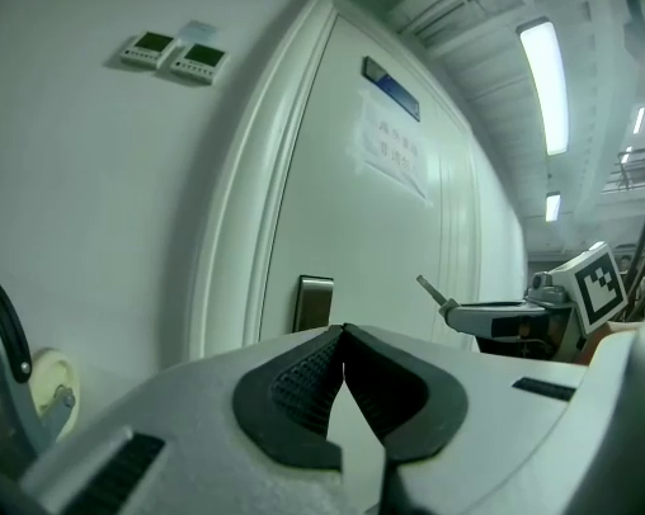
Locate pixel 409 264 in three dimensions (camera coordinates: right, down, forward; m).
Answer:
(0.246, 0.024, 0.517)

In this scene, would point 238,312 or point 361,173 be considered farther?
point 361,173

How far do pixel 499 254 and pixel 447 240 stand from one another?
1.040 metres

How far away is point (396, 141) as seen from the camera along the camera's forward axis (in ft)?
1.596

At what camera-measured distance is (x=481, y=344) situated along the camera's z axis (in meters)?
0.170

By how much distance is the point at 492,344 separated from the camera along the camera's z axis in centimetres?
16.0

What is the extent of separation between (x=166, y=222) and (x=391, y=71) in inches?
32.88

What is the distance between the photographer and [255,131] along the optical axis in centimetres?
26.8

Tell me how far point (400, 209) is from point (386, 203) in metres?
0.060

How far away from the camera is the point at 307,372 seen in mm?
79

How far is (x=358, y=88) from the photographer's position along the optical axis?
40.8cm

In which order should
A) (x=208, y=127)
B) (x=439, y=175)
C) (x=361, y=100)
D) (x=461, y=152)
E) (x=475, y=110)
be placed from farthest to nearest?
(x=475, y=110), (x=461, y=152), (x=439, y=175), (x=361, y=100), (x=208, y=127)

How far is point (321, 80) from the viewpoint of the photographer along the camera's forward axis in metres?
0.350

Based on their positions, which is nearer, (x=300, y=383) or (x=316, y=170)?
(x=300, y=383)

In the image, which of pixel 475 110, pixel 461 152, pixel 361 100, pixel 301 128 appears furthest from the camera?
pixel 475 110

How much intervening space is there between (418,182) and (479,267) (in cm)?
60.3

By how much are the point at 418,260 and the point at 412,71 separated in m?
0.827

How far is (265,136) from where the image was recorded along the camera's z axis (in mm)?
281

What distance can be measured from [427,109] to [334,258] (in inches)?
30.52

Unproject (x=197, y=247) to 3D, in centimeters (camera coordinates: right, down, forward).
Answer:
(-18.3, -1.0, 25.7)

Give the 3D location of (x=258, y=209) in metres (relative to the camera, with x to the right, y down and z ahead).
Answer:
(-0.104, -0.075, 0.295)

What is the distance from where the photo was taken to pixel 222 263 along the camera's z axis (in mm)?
263

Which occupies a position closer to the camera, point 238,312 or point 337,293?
point 238,312
